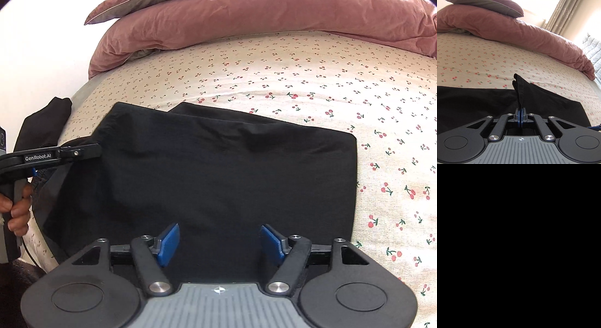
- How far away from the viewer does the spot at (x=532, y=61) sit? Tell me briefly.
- Approximately 0.492 m.
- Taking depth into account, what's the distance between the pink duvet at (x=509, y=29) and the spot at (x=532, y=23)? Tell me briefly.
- Estimated: 2.031 m.
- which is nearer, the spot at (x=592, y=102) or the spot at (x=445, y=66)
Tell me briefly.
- That would be the spot at (x=445, y=66).
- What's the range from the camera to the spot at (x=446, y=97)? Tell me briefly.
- Around 0.160 m.
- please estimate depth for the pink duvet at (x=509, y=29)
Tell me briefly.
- Roughly 0.487 m.
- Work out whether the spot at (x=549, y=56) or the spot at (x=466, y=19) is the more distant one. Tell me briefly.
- Looks like the spot at (x=549, y=56).
